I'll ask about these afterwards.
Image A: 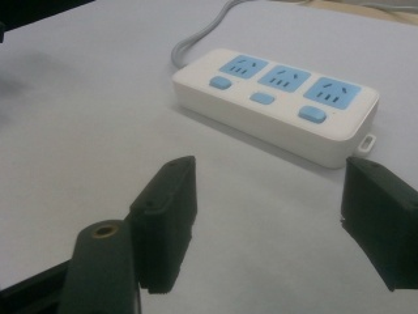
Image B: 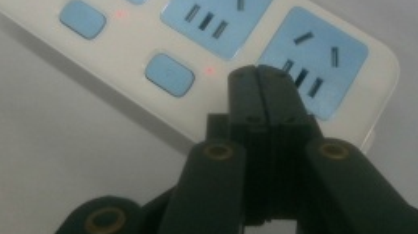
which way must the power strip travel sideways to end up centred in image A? Left.
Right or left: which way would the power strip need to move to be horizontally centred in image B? Right.
